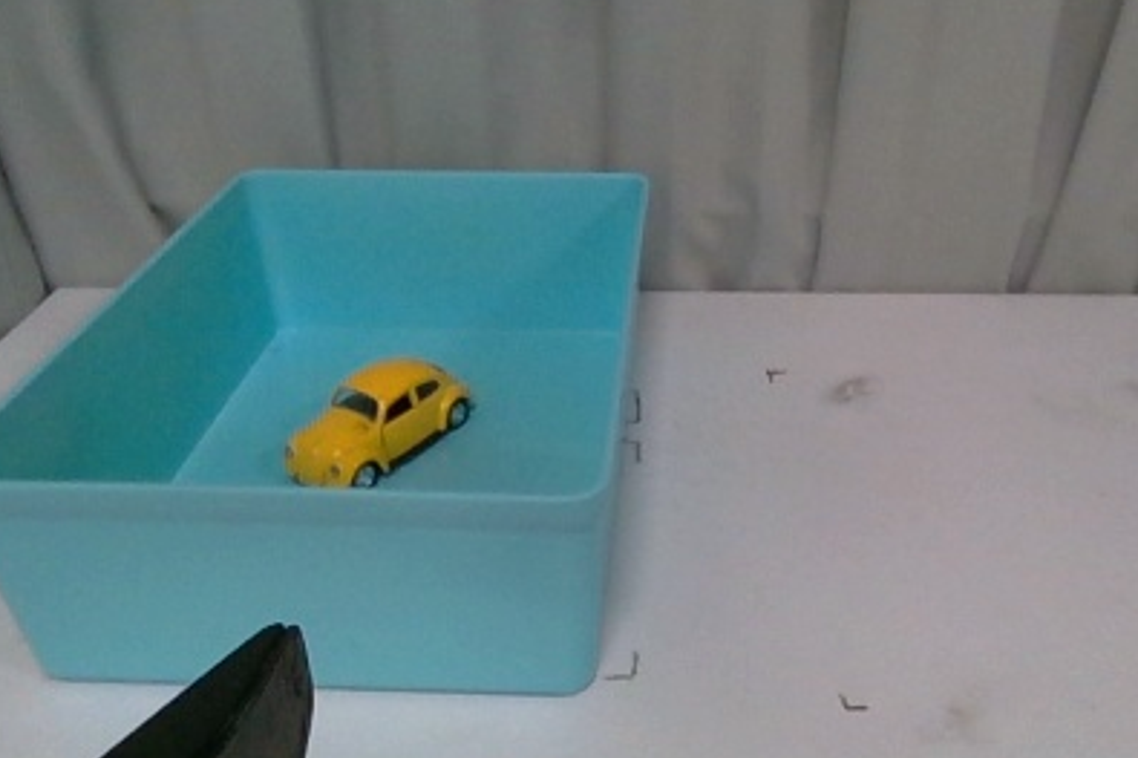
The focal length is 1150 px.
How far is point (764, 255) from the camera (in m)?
0.670
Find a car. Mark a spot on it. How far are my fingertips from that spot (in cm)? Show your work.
Where the fingertips would meet: pixel (753, 634), depth ~ 10.2 cm
Car: pixel (396, 404), depth ~ 54.0 cm
Forward = object depth - fingertip depth = 54.0 - 10.2 = 43.8 cm
Right of the fingertips ~ -12.9 cm
Down from the fingertips ~ -1.5 cm
Straight-line distance = sqrt(forward**2 + right**2 + down**2) = sqrt(43.8**2 + (-12.9)**2 + (-1.5)**2) = 45.7 cm
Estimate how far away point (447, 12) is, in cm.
60.8
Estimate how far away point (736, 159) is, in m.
0.642
